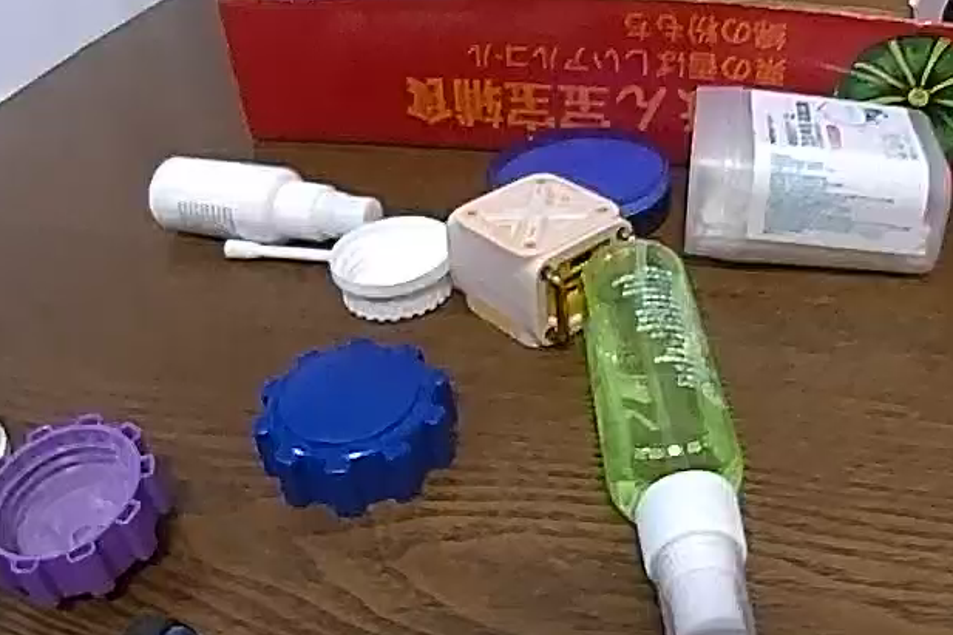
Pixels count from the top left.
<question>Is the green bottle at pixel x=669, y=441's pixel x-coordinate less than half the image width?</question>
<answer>no</answer>
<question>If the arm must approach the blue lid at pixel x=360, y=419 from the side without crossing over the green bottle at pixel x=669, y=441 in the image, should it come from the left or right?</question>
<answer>left</answer>
